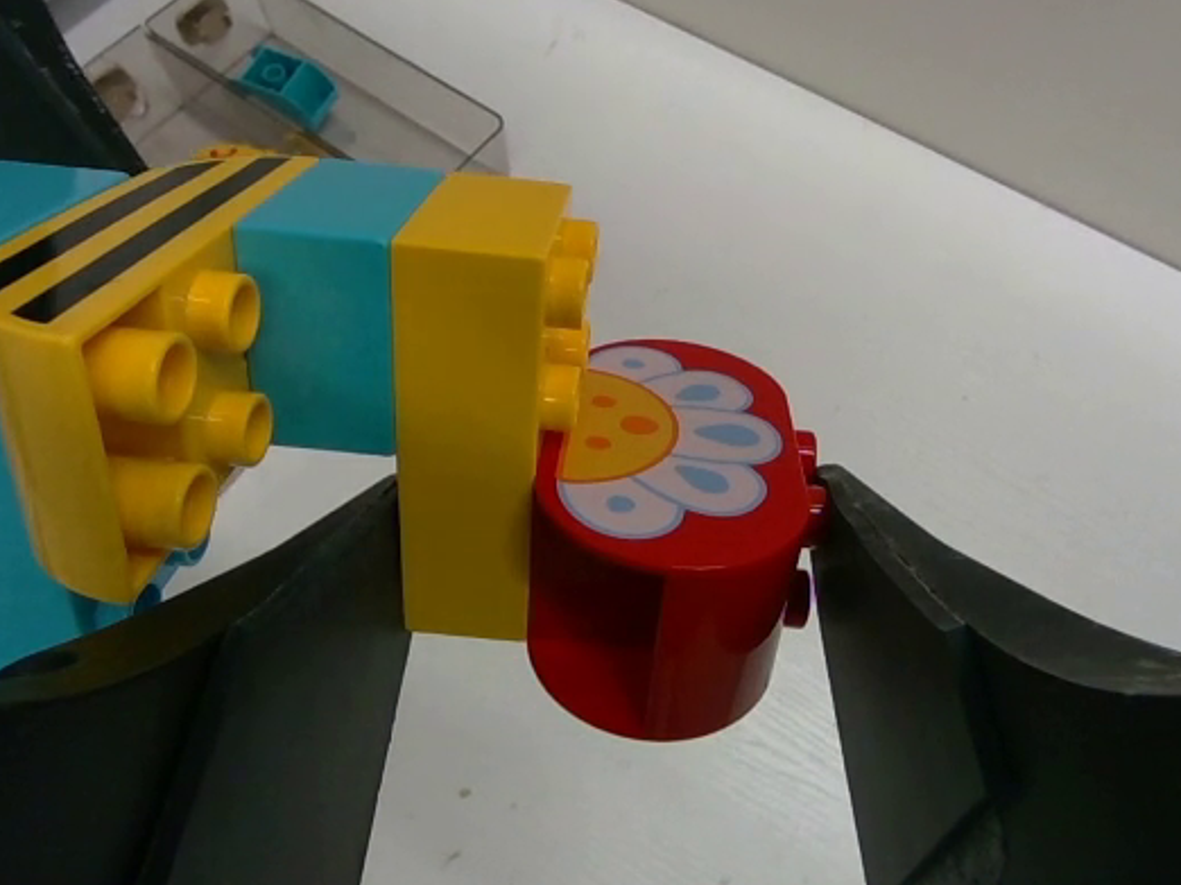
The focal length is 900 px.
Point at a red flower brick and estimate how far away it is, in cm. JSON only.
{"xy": [666, 546], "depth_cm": 11.4}
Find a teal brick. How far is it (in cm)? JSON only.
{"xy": [283, 80], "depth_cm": 56.1}
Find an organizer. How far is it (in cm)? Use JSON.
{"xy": [376, 71], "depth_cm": 57.9}
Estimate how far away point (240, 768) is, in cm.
8.2
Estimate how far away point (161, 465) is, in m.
0.101
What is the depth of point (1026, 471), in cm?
50.8
